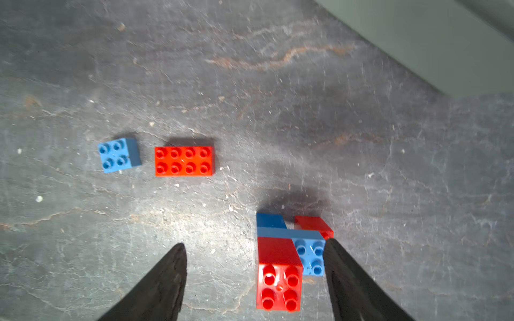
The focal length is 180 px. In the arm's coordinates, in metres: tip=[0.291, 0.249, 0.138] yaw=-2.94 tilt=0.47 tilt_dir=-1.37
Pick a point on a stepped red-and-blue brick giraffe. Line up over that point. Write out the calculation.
Stepped red-and-blue brick giraffe: pixel (278, 255)
Where the gripper would land: (253, 200)
Offset right in the picture ~ 0.018 m
Offset up in the picture ~ -0.020 m
Picture right, in the arm's axes = (cos(yaw), sin(yaw)) = (cos(-2.94), sin(-2.94)) = (-0.980, -0.200)
Picture up, in the arm's axes = (-sin(yaw), cos(yaw)) = (0.200, -0.980)
Move = offset right * picture right + offset up * picture up = 0.018 * (-0.980, -0.200) + (-0.020) * (0.200, -0.980) = (-0.022, 0.016) m
New position = tip + move = (0.291, 0.249) + (-0.022, 0.016) = (0.269, 0.265) m
Length of the move = sqrt((-0.022)**2 + 0.016**2) = 0.027 m
Lined up before moving (within 0.02 m)? 0.027 >= 0.02, so no
